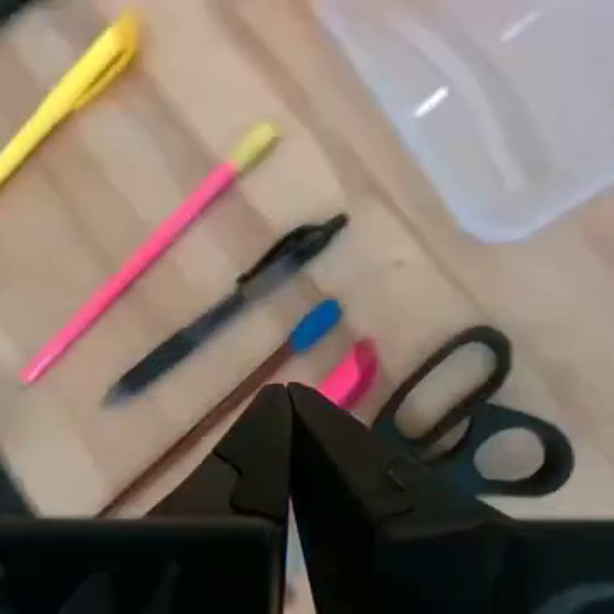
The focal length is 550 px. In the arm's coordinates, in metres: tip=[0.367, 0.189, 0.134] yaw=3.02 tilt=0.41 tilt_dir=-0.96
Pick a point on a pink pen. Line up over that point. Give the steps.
Pink pen: pixel (260, 137)
Going straight down, the gripper lands at: (343, 335)
Error right in the image: about -0.038 m
Error up in the image: about 0.087 m
Image right, in the arm's axes = (cos(yaw), sin(yaw)) = (cos(3.02), sin(3.02)) = (-0.993, 0.121)
Image up, in the arm's axes = (-sin(yaw), cos(yaw)) = (-0.121, -0.993)
Move = error right * image right + error up * image up = -0.038 * (-0.993, 0.121) + 0.087 * (-0.121, -0.993) = (0.027, -0.091) m
Goal = tip + move = (0.367, 0.189) + (0.027, -0.091) = (0.394, 0.098) m
Distance to move = sqrt(0.027^2 + (-0.091)^2) = 0.095 m
Lined up to begin with (within 0.02 m)? 0.095 >= 0.02, so no
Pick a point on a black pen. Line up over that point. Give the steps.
Black pen: pixel (302, 244)
Going straight down, the gripper lands at: (343, 335)
Error right in the image: about -0.018 m
Error up in the image: about 0.040 m
Image right, in the arm's axes = (cos(yaw), sin(yaw)) = (cos(3.02), sin(3.02)) = (-0.993, 0.121)
Image up, in the arm's axes = (-sin(yaw), cos(yaw)) = (-0.121, -0.993)
Move = error right * image right + error up * image up = -0.018 * (-0.993, 0.121) + 0.040 * (-0.121, -0.993) = (0.013, -0.042) m
Goal = tip + move = (0.367, 0.189) + (0.013, -0.042) = (0.380, 0.147) m
Distance to move = sqrt(0.013^2 + (-0.042)^2) = 0.044 m
Lined up to begin with (within 0.02 m)? 0.044 >= 0.02, so no
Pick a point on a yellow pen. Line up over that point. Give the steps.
Yellow pen: pixel (110, 57)
Going straight down, the gripper lands at: (343, 335)
Error right in the image: about -0.108 m
Error up in the image: about 0.128 m
Image right, in the arm's axes = (cos(yaw), sin(yaw)) = (cos(3.02), sin(3.02)) = (-0.993, 0.121)
Image up, in the arm's axes = (-sin(yaw), cos(yaw)) = (-0.121, -0.993)
Move = error right * image right + error up * image up = -0.108 * (-0.993, 0.121) + 0.128 * (-0.121, -0.993) = (0.092, -0.140) m
Goal = tip + move = (0.367, 0.189) + (0.092, -0.140) = (0.459, 0.049) m
Distance to move = sqrt(0.092^2 + (-0.140)^2) = 0.168 m
Lined up to begin with (within 0.02 m)? 0.168 >= 0.02, so no
